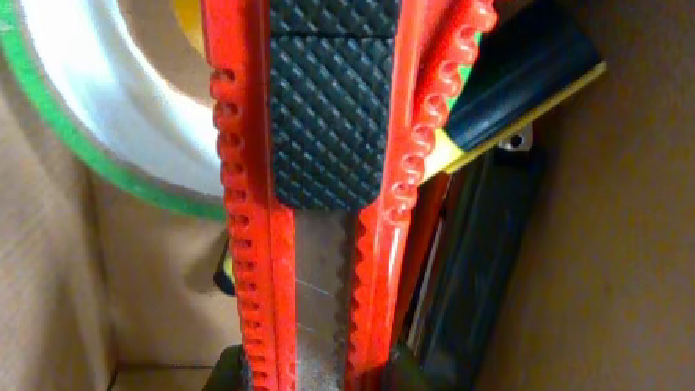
Measured from the camera, the spot at (526, 314) is 0.147 m away.
The spot at (622, 160) and the spot at (534, 85) are 0.024 m apart.
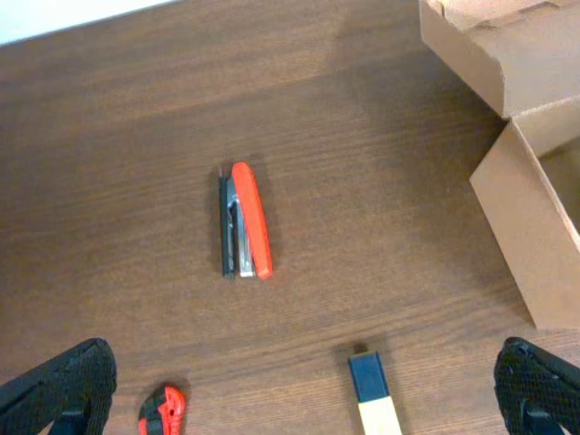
Measured from the camera, the spot at (41, 178) is 0.417 m away.
The spot at (123, 329) and the spot at (79, 197) are 0.143 m apart.
